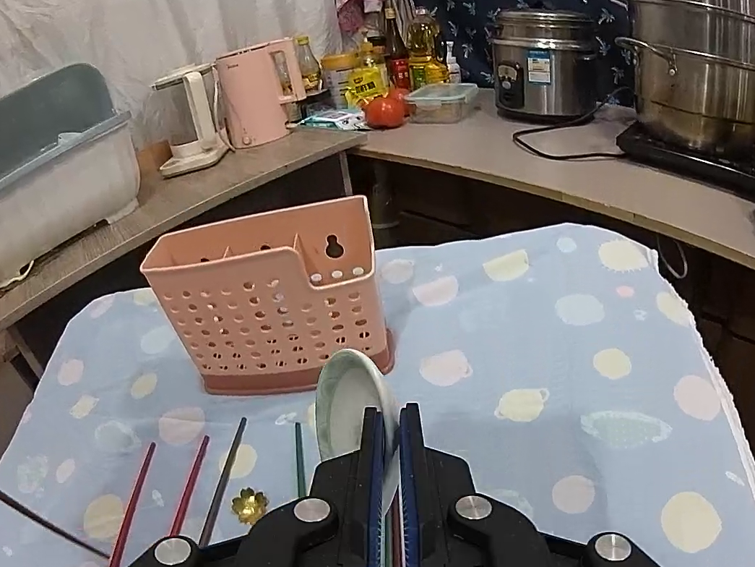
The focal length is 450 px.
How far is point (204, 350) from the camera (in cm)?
37.3
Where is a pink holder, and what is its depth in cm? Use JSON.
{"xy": [262, 296], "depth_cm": 33.3}
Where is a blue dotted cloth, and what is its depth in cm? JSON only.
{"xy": [551, 361], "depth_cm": 36.7}
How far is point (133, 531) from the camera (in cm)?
29.1
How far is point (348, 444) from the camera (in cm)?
14.3
